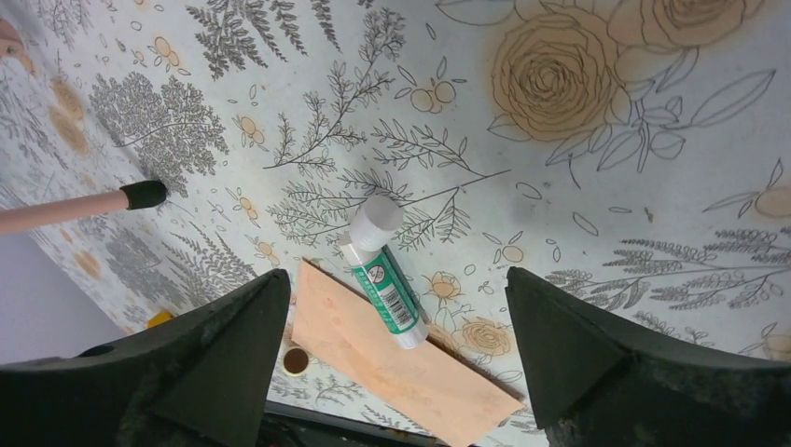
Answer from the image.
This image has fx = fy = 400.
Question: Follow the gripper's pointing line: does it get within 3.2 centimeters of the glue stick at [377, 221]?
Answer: yes

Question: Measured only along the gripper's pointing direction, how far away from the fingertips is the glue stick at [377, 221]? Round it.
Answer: approximately 0.04 meters

